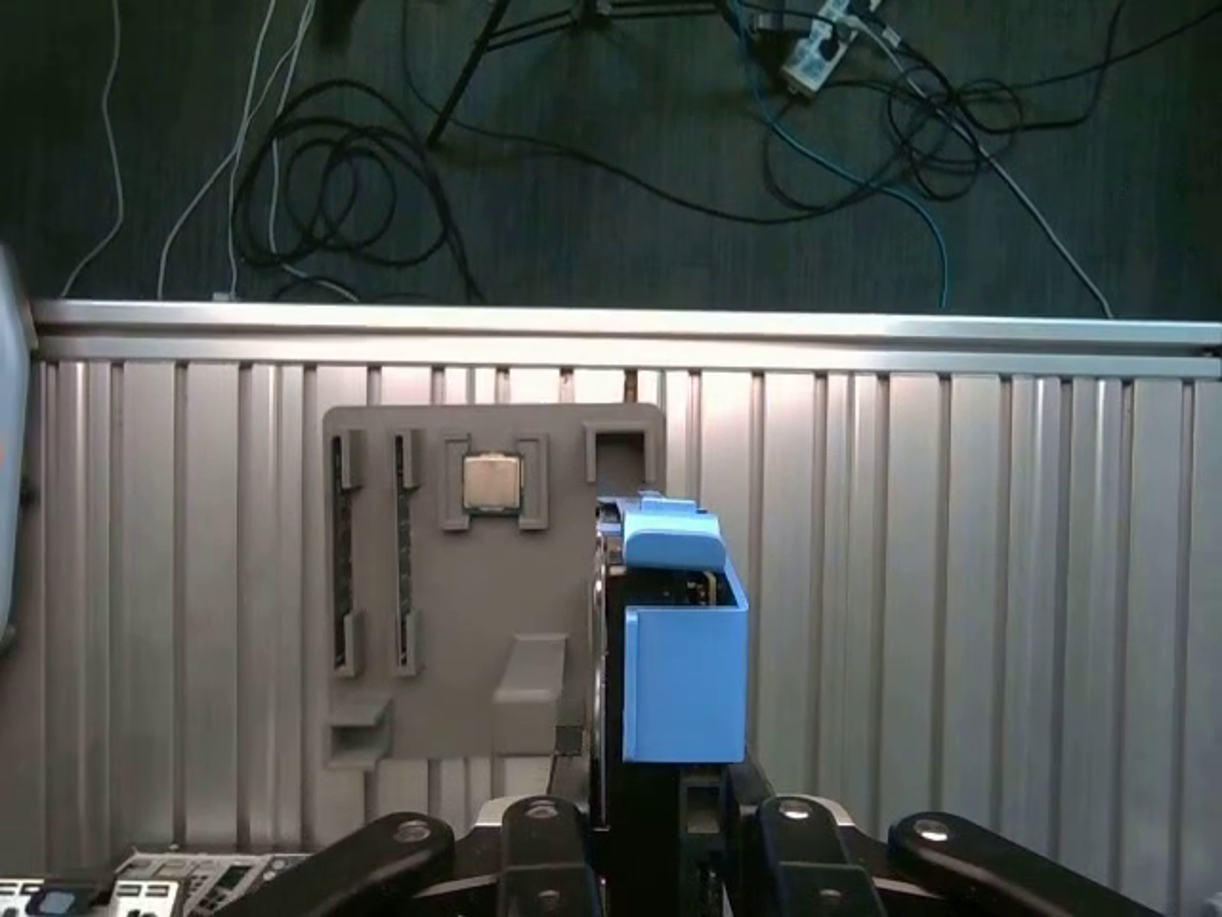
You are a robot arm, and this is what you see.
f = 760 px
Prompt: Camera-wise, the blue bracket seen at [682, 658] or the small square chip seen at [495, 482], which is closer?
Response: The blue bracket

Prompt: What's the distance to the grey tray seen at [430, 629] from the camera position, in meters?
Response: 0.463 m

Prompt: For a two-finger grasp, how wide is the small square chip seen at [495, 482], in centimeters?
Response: 3.4 cm

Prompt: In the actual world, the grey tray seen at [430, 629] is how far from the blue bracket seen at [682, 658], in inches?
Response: 14.8 in

